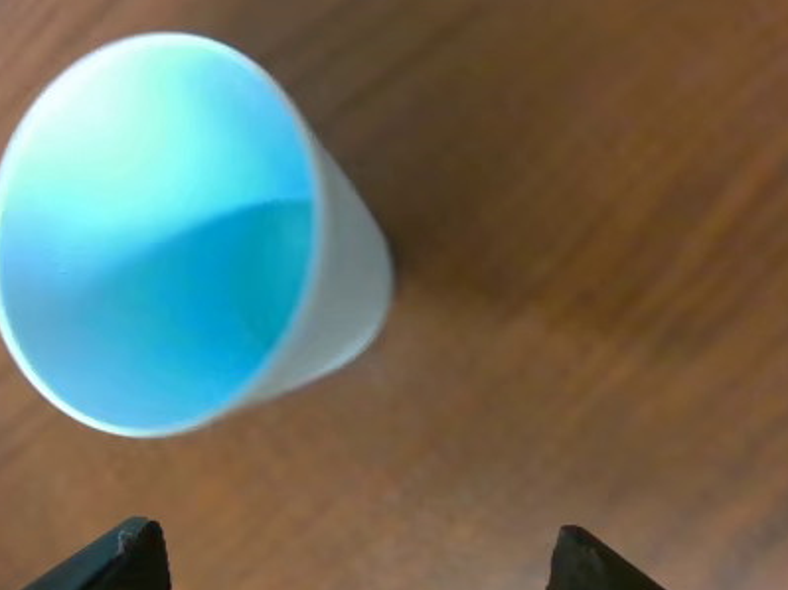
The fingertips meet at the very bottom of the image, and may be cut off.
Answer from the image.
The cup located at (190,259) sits 11.4 centimetres from the gripper's fingertips.
